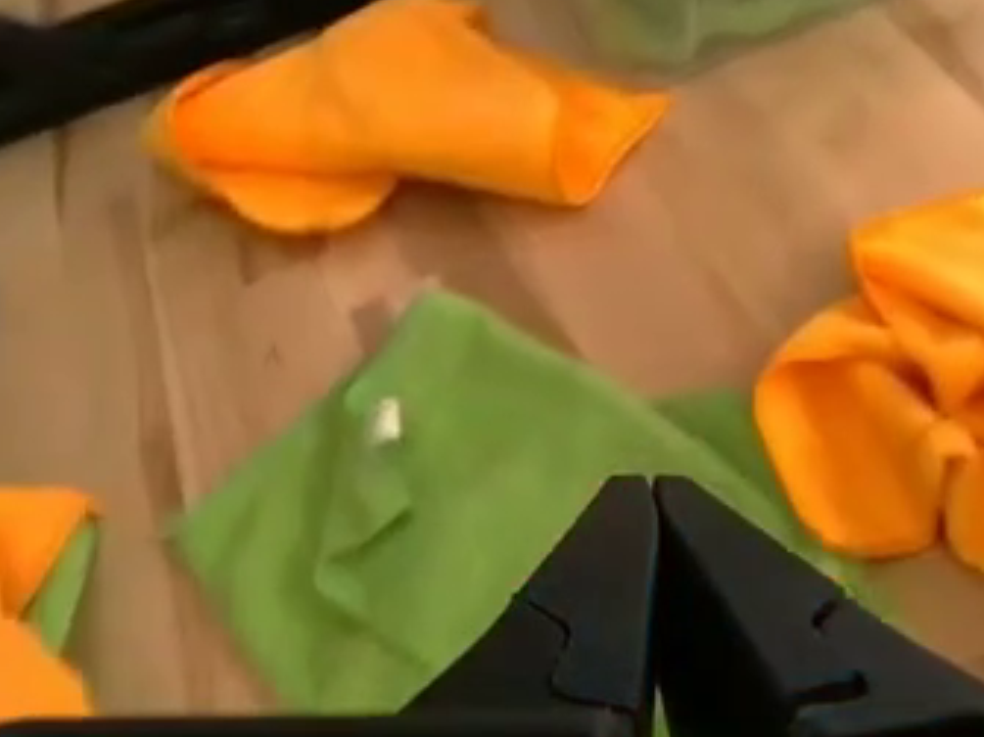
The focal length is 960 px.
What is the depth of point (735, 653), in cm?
7.1
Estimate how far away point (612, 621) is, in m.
0.070
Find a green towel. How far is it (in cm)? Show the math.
Pixel: (365, 544)
Opposite edges: (189, 569), (746, 401)
Span in the image = sqrt((746 - 189)^2 + (569 - 401)^2) = 582 px
Real span ≈ 22.4 cm
Depth = focal length * real span / span in the image = 960 * 22.4 / 582 = 36.9 cm
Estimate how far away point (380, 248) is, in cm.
45.9
